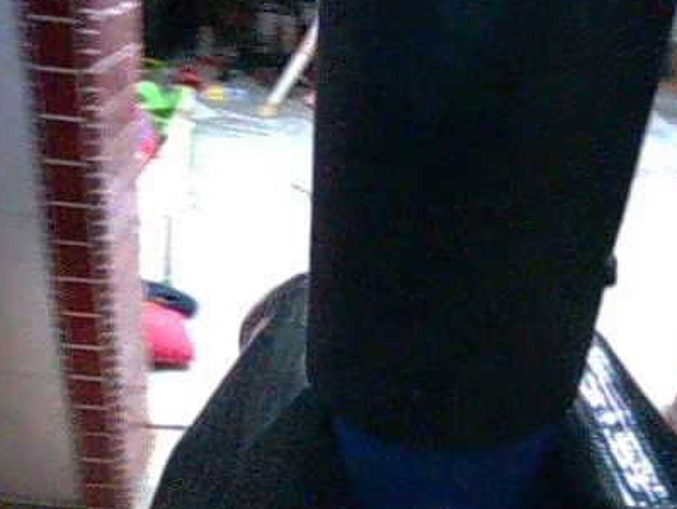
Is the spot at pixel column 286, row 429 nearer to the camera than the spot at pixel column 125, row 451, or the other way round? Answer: spot at pixel column 286, row 429
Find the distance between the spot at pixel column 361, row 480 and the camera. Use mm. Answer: 63
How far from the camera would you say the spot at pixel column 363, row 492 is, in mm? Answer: 63
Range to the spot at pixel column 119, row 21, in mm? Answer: 831
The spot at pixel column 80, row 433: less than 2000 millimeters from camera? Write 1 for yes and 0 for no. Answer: 1
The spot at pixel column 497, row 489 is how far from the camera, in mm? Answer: 62
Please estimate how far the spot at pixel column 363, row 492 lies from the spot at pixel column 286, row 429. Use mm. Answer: 10
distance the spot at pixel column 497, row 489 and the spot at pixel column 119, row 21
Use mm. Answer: 870
